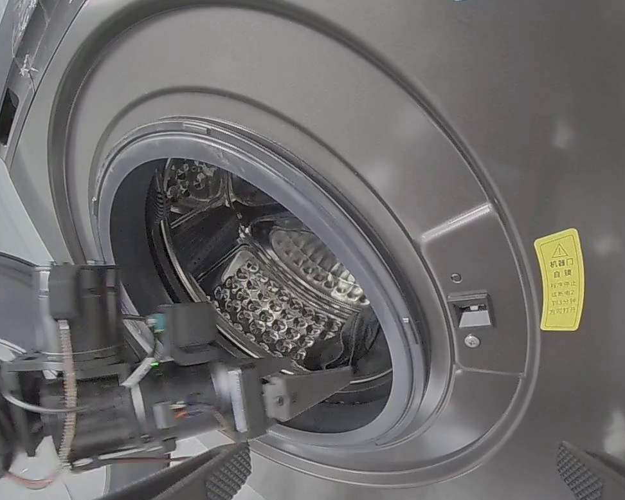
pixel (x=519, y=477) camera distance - 20.2 centimetres
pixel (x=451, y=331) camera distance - 17.2 centimetres
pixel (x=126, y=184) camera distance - 26.3 centimetres
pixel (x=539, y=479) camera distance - 19.3 centimetres
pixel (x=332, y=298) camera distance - 62.8 centimetres
